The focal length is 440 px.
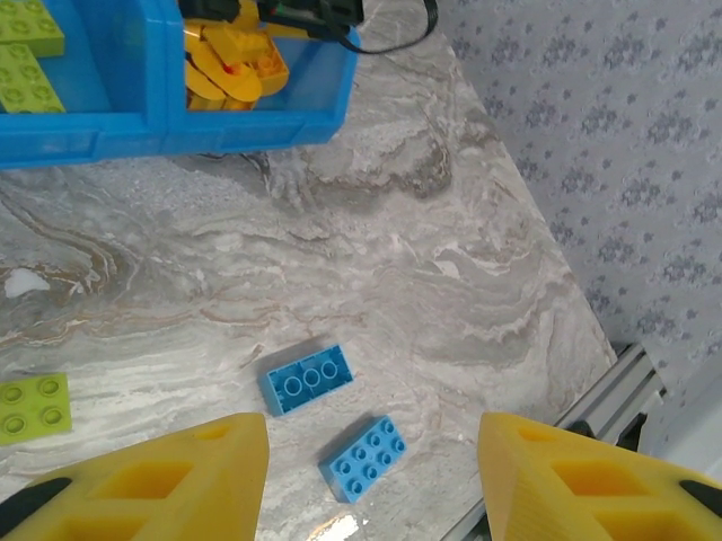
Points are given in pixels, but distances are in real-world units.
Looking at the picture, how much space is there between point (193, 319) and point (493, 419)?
273mm

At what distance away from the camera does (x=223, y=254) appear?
1.129ft

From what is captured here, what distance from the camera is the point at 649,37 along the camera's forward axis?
1.776 feet

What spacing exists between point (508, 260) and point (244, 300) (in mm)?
335

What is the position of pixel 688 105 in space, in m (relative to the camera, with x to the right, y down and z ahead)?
(0.390, -0.201, 0.530)

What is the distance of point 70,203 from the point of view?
29.7cm

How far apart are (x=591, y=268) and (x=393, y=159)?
378mm

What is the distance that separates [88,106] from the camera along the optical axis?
1.064 ft

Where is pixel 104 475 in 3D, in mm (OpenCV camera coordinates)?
(-39, 30, 65)

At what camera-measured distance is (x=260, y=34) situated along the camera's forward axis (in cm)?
38.9

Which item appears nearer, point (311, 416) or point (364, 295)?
point (311, 416)

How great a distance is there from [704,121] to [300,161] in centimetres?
48.4

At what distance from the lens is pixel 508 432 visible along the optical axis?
7.8 cm

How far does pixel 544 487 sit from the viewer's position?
6.1 cm

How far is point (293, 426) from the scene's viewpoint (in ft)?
1.066

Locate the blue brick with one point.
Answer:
(307, 380)

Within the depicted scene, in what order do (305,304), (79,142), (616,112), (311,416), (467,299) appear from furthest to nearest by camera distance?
1. (616,112)
2. (467,299)
3. (305,304)
4. (311,416)
5. (79,142)

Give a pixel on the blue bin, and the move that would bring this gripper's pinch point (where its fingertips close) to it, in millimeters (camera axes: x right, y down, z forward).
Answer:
(170,135), offset (-136, -128, 209)

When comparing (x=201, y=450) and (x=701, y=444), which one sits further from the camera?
(x=701, y=444)
